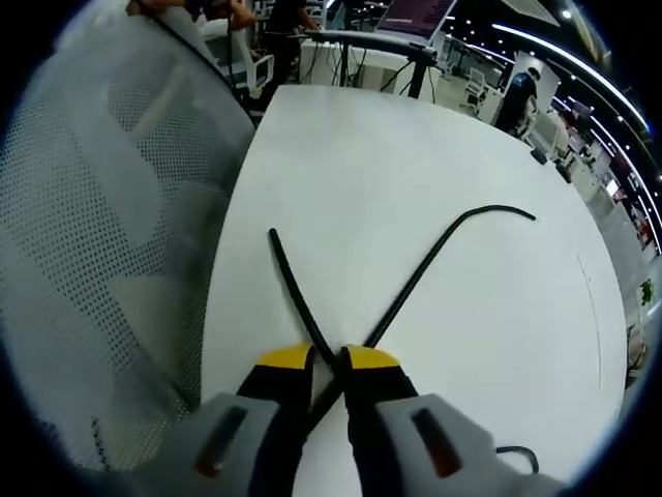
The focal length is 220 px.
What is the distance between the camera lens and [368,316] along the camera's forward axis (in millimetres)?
138

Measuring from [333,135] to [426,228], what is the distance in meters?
0.171

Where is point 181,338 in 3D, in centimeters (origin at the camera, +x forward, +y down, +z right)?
(11.6, 6.1, -10.4)

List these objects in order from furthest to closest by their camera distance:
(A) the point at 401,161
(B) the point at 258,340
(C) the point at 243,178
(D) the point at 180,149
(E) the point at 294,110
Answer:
1. (E) the point at 294,110
2. (A) the point at 401,161
3. (C) the point at 243,178
4. (D) the point at 180,149
5. (B) the point at 258,340

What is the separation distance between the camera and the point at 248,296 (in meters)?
0.137

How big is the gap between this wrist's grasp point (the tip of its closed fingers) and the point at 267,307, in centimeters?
5.3

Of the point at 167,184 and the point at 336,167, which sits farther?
the point at 336,167

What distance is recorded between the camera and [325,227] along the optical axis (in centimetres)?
17.4

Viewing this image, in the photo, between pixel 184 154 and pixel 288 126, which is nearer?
pixel 184 154

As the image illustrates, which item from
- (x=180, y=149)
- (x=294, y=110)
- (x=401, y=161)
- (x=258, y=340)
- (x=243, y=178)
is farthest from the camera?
(x=294, y=110)

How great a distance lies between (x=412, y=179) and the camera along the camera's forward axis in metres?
0.221

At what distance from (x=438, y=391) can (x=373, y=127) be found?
324 millimetres

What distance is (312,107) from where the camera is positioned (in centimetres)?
30.9

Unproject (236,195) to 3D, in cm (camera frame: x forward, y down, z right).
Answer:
(18.5, -5.1, -8.8)

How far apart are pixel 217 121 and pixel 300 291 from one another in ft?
0.696

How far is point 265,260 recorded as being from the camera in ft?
0.501

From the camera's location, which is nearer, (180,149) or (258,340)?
(258,340)

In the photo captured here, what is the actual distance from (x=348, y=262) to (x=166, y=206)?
0.154m

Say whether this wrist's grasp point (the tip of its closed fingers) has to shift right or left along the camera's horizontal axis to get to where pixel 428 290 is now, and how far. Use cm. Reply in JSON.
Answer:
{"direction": "right", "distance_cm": 7.0}

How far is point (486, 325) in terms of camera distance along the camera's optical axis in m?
0.138

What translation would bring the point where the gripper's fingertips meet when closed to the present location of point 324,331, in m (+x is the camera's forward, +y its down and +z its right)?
(0.005, -0.011, -0.008)

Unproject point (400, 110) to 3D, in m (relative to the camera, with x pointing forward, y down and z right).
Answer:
(0.348, -0.274, 0.136)

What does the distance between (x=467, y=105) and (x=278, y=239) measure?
4.823m

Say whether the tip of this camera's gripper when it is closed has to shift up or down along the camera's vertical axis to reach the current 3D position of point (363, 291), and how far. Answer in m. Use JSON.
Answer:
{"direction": "up", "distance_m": 0.034}

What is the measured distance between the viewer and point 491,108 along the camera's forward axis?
7.657 feet

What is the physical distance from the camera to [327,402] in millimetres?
104

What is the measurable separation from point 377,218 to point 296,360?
0.133 metres
